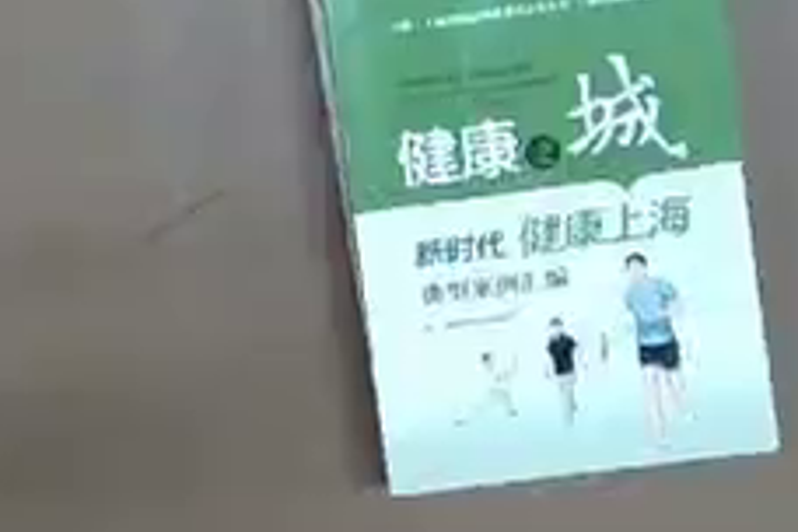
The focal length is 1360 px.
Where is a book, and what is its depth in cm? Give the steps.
Location: (526, 89)
Endpoints: (347, 225), (743, 176)
Apparent size = sqrt((743 - 347)^2 + (225 - 176)^2) = 399 px
Physical size ≈ 17.5 cm
Distance = focal length * physical size / apparent size = 1360 * 17.5 / 399 = 59.6 cm
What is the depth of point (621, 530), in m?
0.639
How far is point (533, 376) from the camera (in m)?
0.598
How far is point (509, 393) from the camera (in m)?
0.598
